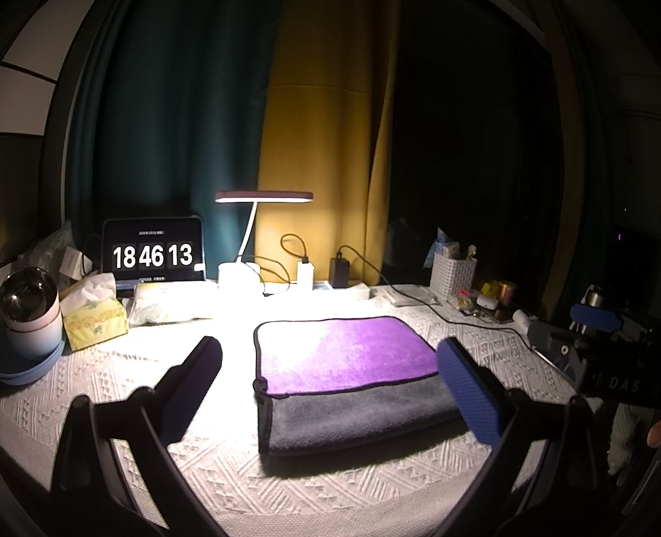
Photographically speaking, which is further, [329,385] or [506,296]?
[506,296]

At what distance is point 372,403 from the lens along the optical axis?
0.28 metres

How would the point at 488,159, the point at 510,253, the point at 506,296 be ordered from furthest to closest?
the point at 510,253, the point at 488,159, the point at 506,296

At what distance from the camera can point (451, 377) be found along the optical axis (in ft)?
0.30

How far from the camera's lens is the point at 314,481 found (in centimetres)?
18.4

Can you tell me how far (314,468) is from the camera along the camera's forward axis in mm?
199

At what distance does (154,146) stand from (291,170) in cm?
34.6

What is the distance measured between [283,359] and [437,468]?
26.4 cm

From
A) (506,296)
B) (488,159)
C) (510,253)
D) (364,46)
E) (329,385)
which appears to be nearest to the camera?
(329,385)

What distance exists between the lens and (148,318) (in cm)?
37.2

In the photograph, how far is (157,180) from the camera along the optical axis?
482mm

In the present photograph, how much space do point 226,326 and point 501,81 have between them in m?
1.29

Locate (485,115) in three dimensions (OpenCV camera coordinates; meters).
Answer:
(0.572, -0.560, 0.698)

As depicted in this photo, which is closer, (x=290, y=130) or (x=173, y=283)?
(x=173, y=283)

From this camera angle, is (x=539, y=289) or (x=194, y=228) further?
(x=539, y=289)

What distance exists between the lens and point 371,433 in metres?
0.23

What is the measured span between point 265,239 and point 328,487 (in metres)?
0.53

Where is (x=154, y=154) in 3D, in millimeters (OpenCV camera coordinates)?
(-413, -266, 459)

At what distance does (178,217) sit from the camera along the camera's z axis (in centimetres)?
51.2

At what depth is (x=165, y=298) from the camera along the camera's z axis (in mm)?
404

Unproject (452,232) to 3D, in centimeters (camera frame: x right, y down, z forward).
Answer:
(38.1, -11.1, 73.6)

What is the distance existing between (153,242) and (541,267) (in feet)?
4.74

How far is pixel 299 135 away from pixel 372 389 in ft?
1.68
